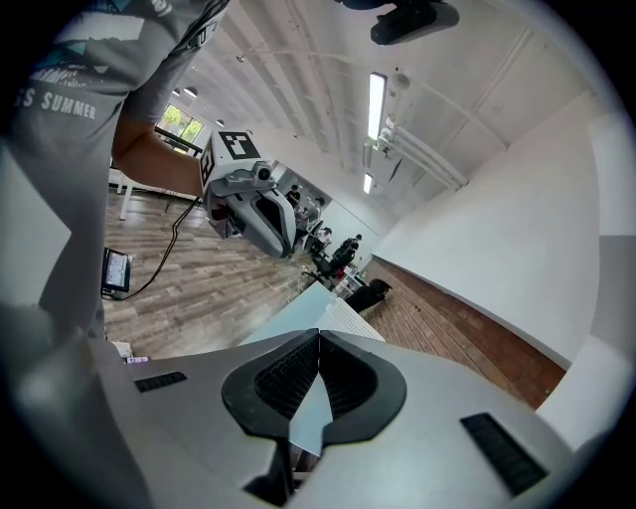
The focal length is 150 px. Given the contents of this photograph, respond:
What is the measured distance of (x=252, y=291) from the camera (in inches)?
72.22

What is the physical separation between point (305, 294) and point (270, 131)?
6312 millimetres

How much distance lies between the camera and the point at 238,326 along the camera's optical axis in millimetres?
1269

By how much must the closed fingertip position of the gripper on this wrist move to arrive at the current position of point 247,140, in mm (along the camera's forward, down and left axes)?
(71, -226, 101)

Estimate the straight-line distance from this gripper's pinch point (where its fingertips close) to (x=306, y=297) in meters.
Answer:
0.99

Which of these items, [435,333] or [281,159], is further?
[281,159]

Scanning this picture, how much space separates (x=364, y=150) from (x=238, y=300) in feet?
10.58

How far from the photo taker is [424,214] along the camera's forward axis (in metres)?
2.40

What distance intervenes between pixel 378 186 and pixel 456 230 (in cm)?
344.6

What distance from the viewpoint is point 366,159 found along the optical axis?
8.962 ft

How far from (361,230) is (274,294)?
389.5cm

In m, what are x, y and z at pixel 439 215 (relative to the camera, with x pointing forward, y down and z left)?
(1.656, -0.557, -1.579)

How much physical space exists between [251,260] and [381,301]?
2.10 metres

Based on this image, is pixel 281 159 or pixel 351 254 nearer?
pixel 351 254

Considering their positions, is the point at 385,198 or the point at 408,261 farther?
the point at 385,198

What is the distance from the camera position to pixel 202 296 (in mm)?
1223

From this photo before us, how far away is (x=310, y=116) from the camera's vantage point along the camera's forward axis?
329.9cm

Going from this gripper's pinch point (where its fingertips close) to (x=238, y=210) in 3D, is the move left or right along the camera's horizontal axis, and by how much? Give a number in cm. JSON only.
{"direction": "left", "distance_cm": 9.6}

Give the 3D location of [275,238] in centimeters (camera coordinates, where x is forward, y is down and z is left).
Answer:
(17.8, -2.3, 5.5)

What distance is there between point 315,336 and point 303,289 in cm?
280.7

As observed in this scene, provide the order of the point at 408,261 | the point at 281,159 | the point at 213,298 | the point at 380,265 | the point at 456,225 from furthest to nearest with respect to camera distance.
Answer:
the point at 281,159 > the point at 380,265 > the point at 408,261 > the point at 213,298 > the point at 456,225

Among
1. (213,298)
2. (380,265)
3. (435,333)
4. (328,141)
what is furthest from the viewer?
(328,141)

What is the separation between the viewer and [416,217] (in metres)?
2.81

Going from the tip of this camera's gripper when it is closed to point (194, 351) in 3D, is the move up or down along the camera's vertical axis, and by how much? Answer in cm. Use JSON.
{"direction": "down", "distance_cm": 63.5}

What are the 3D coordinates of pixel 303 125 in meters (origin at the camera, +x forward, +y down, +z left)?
(3.901, -4.206, 0.545)

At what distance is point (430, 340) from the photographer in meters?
0.73

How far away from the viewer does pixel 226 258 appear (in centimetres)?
194.2
